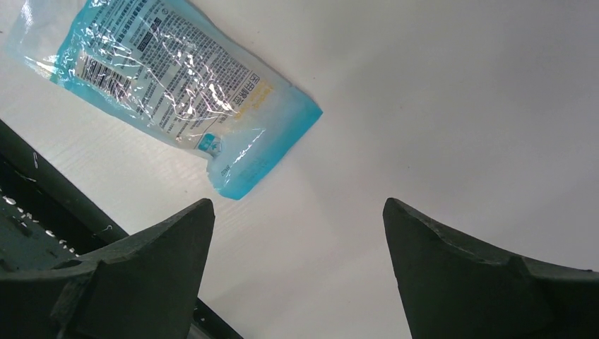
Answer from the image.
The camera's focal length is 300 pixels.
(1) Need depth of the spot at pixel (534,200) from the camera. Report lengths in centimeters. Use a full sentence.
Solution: The spot at pixel (534,200) appears at a camera distance of 27 cm.
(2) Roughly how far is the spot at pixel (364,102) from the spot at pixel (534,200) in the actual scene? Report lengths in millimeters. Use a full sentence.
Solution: The 3D distance between the spot at pixel (364,102) and the spot at pixel (534,200) comes to 183 mm.
